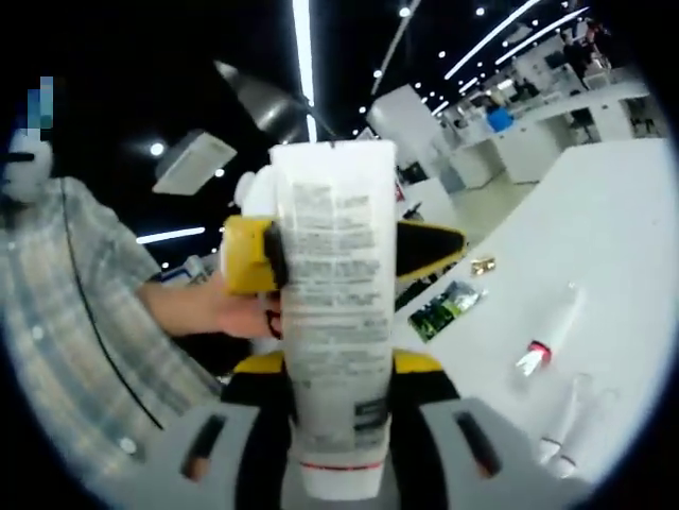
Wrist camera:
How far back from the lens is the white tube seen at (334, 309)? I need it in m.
0.08
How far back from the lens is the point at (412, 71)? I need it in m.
3.41
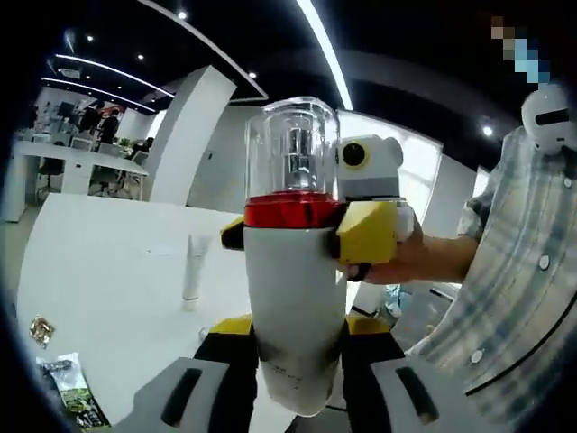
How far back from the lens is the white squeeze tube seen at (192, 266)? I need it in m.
0.34
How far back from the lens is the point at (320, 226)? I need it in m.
0.07
